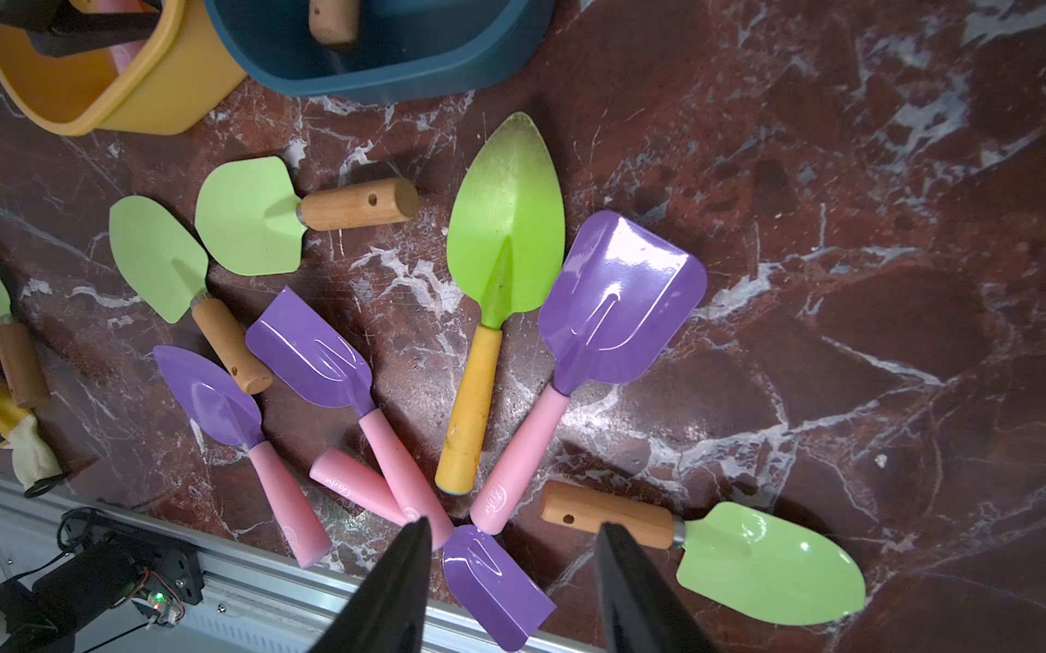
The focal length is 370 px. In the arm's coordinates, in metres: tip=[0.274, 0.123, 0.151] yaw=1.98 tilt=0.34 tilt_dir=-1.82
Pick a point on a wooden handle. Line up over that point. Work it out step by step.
Wooden handle: at (379, 202)
Going straight down, the gripper lands at: (575, 359)
Offset right in the image ≈ -0.108 m
Offset up in the image ≈ 0.084 m
Image right, in the arm's axes = (cos(yaw), sin(yaw)) = (cos(1.98), sin(1.98)) = (-0.398, 0.917)
Image up, in the arm's axes = (-sin(yaw), cos(yaw)) = (-0.917, -0.398)
Move = offset right × image right + offset up × image up = -0.108 × (-0.398, 0.917) + 0.084 × (-0.917, -0.398) = (-0.034, -0.132) m
New position = tip + move = (0.274, 0.123) + (-0.034, -0.132) = (0.240, -0.009) m
Distance to move = √((-0.034)² + (-0.132)²) = 0.136 m
Lined up to begin with (within 0.02 m)? 0.136 ≥ 0.02, so no
